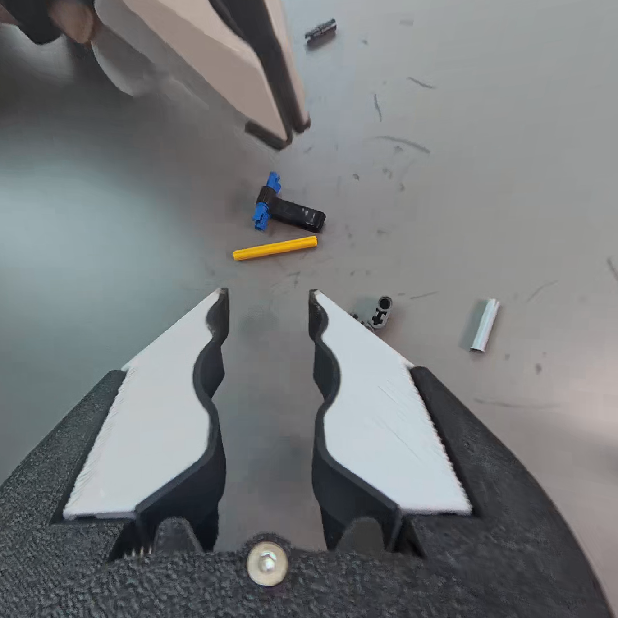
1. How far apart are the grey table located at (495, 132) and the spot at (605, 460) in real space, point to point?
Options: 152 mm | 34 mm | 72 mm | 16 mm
152 mm
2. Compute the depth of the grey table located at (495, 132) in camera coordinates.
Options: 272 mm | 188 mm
188 mm
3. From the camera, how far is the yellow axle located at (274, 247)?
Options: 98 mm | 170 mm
170 mm
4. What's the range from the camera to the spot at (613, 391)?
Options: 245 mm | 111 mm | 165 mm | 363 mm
165 mm
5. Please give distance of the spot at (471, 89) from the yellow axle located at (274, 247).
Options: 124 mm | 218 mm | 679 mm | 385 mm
124 mm
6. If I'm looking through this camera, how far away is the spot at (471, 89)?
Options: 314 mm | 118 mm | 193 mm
193 mm
